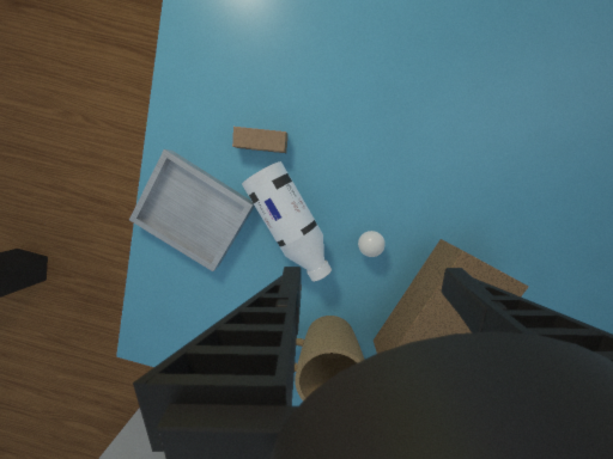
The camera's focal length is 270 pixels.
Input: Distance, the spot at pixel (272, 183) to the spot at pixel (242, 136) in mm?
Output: 78 mm
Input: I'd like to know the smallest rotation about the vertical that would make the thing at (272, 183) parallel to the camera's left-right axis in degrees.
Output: 60 degrees
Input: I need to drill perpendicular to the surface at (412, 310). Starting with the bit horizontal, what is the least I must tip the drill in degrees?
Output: 0 degrees
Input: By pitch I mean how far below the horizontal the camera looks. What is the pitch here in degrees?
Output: 78 degrees
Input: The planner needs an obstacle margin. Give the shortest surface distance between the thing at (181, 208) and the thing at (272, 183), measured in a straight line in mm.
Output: 7 mm
